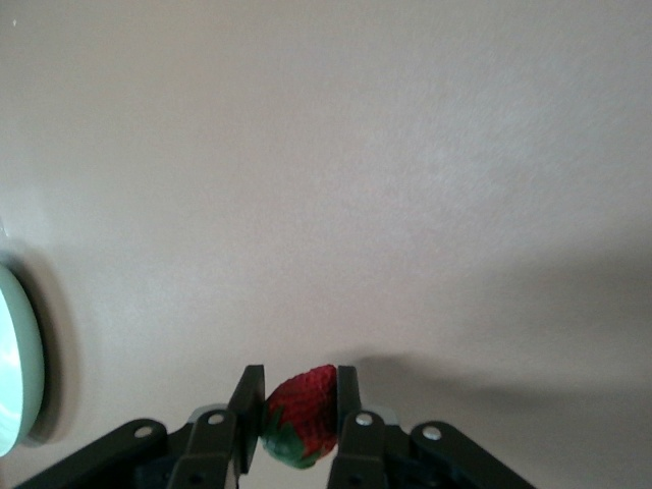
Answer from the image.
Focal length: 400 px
> Report the depth value at the red strawberry at column 302, row 416. Use a full sentence.
The camera's distance to the red strawberry at column 302, row 416 comes out to 13.2 centimetres.
> What is the distance between the spot at column 179, row 172 and the spot at column 446, row 220, measured point to point? Use a full sentence.
Going straight from the spot at column 179, row 172 to the spot at column 446, row 220 covers 16.0 centimetres.
> Distance of the spot at column 553, row 388 from the lens? Use a full sentence.
The range from the camera to the spot at column 553, row 388 is 14.4 centimetres.
> Guess how far the spot at column 179, row 172 is from the lens. Use a full sentence.
In this image, the depth of the spot at column 179, row 172 is roughly 23.5 centimetres.
> Quick one: depth of the spot at column 187, row 84? Use a full sentence.
The spot at column 187, row 84 lies at roughly 22.6 centimetres from the camera.
